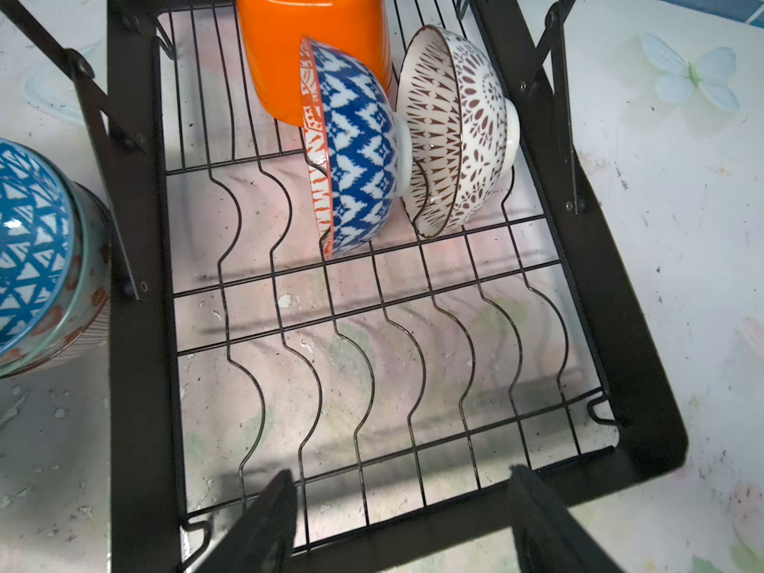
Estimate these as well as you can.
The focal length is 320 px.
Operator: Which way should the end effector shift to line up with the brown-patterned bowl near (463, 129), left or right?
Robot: Looks like right.
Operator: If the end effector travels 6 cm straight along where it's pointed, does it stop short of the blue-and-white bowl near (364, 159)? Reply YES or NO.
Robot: YES
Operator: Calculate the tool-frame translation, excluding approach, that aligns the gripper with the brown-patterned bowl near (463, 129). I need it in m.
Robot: Go 0.034 m to the right and 0.086 m up.
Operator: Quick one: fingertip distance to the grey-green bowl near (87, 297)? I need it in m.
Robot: Looks like 0.185 m.
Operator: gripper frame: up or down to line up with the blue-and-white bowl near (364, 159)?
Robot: In the gripper's own frame, the vertical direction toward the blue-and-white bowl near (364, 159) is up.
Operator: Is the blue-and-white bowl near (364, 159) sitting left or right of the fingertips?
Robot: For the blue-and-white bowl near (364, 159), it's left.
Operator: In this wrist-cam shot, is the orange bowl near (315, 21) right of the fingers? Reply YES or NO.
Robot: NO
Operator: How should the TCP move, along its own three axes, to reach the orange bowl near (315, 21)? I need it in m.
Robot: The fingertips will meet the orange bowl near (315, 21) after a gripper-frame move of 0.047 m to the left, 0.139 m up and 0.178 m forward.
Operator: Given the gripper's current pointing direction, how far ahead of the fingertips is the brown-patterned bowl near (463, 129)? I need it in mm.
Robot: Approx. 115 mm.
